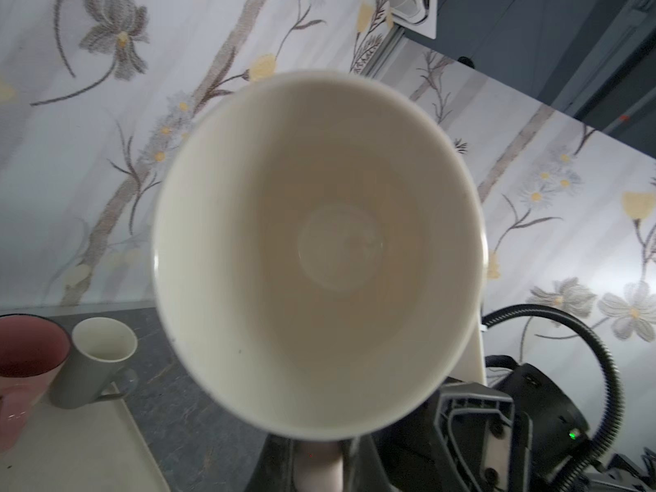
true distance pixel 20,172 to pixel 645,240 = 1114 millimetres
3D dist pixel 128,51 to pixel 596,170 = 918 millimetres
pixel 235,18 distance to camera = 469 millimetres
